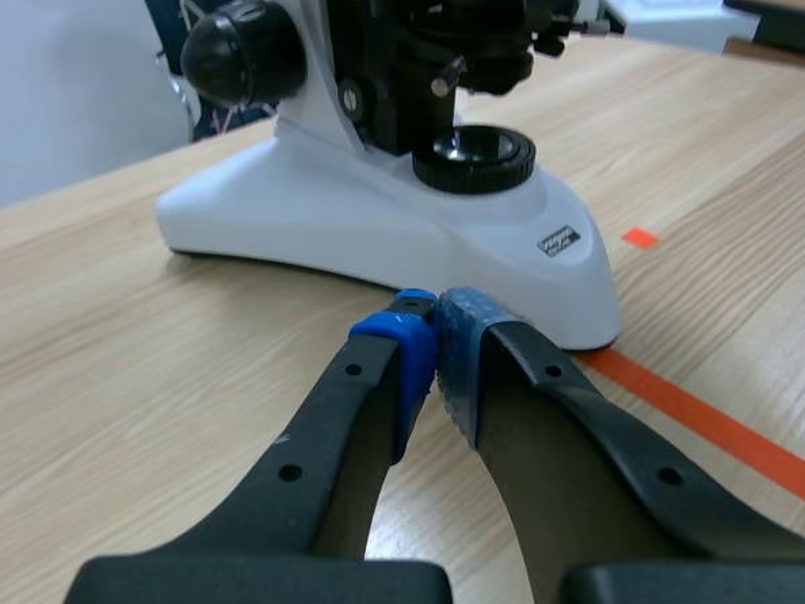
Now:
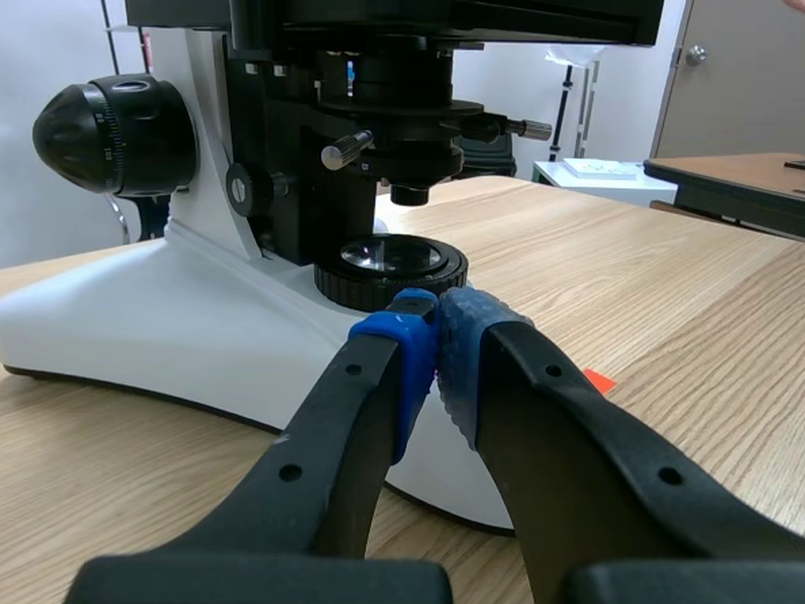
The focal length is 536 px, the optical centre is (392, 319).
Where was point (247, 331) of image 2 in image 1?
[362, 213]
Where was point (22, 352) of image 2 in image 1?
[183, 237]
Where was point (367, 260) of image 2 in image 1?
[455, 152]
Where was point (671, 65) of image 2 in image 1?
out of view
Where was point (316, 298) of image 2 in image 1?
[415, 184]
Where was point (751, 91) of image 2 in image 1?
out of view
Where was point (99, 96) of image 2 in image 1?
[229, 25]
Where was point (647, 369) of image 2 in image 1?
[689, 225]
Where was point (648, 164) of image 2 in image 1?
out of view
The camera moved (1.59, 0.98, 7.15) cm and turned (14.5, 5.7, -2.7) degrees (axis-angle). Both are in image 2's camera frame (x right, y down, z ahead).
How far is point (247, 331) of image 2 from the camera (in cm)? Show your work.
Same point in image 1: (362, 213)
Lens distortion: small
Corrected for the turn = (362, 213) rotated by (-14.5, -5.7, 2.7) degrees = (311, 347)
Disparity in x = 311 - 247 = 64 px
Pixels from centre = 311 - 392 = -81 px
Depth = (focal length * move right - pixels from centre * move ahead) / disparity = (536 * 1.59 - (-81) * 7.15) / 64 = (852.24 - (-579.15)) / 64 = 1431.39 / 64 = 22.4 cm
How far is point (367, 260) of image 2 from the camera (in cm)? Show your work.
Same point in image 1: (455, 152)
Lens distortion: small
Corrected for the turn = (455, 152) rotated by (-14.5, -5.7, 2.7) degrees = (404, 295)
Disparity in x = 404 - 367 = 37 px
Pixels from centre = 404 - 392 = 12 px
Depth = (focal length * move right - pixels from centre * move ahead) / disparity = (536 * 1.59 - 12 * 7.15) / 37 = (852.24 - 85.8) / 37 = 766.44 / 37 = 20.7 cm
